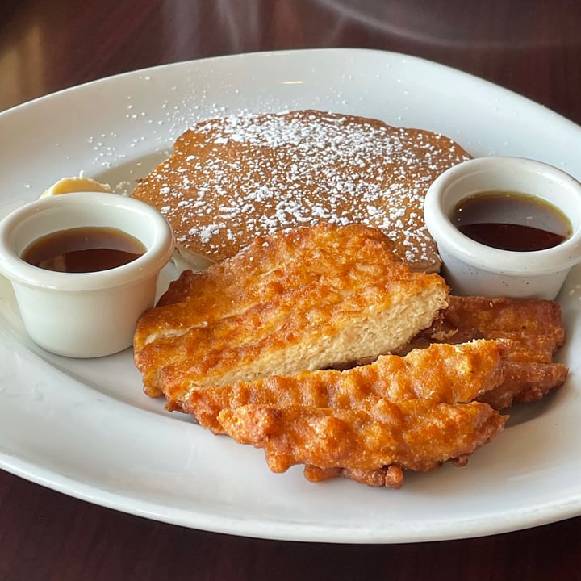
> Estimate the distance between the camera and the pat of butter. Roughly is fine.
45 centimetres
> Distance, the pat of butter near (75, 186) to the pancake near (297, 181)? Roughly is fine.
9 centimetres
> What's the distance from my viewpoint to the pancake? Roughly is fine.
47 centimetres
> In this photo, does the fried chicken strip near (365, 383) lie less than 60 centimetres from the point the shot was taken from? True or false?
true
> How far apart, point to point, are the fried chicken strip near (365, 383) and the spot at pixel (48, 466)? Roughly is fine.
10 centimetres
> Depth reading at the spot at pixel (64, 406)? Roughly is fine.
38 centimetres
